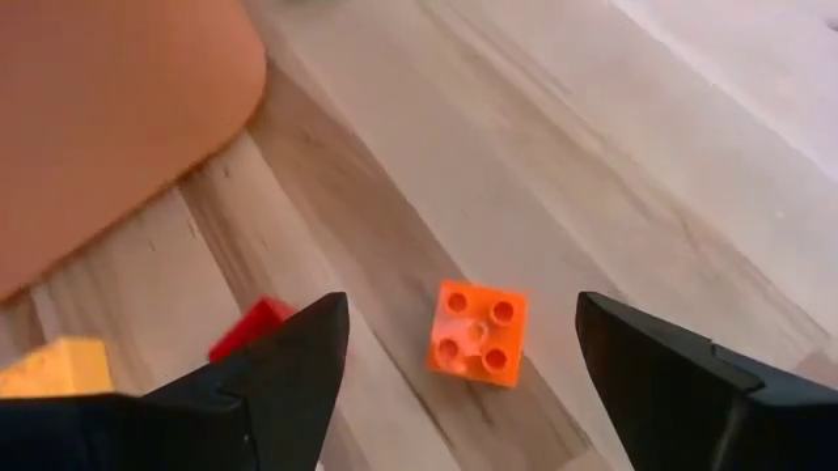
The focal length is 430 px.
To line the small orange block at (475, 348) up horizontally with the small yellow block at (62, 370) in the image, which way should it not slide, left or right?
Right.
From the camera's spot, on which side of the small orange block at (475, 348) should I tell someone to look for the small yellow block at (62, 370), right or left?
Left.
